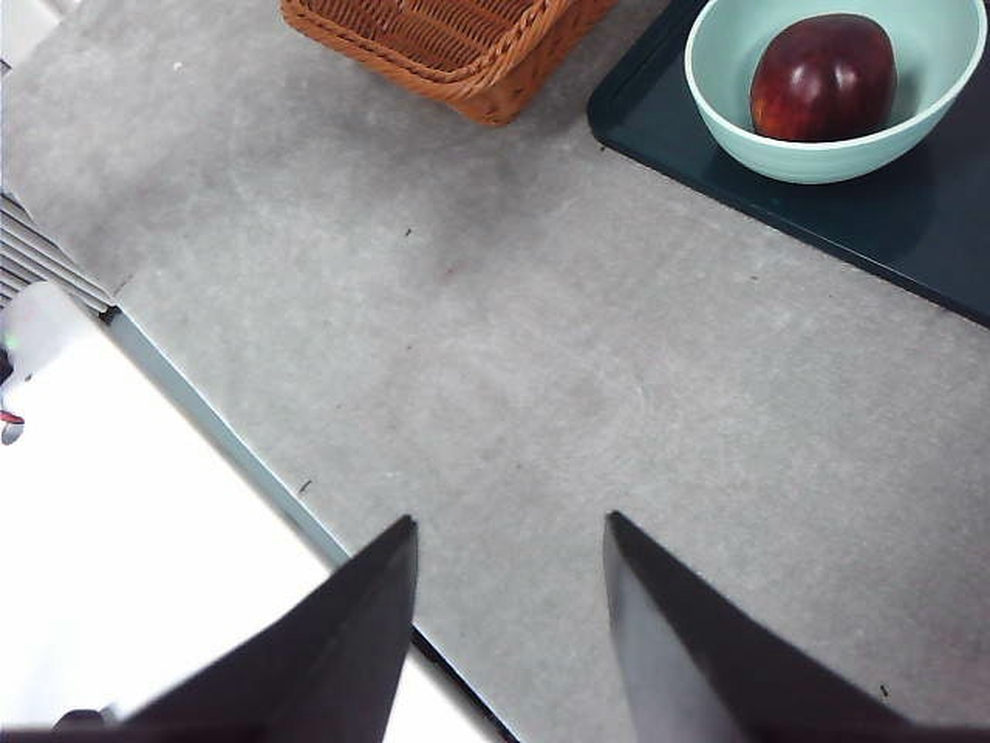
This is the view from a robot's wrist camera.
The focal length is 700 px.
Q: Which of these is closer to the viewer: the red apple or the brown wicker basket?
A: red apple
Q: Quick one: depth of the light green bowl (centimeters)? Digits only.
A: 31.1
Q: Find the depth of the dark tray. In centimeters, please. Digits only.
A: 31.7
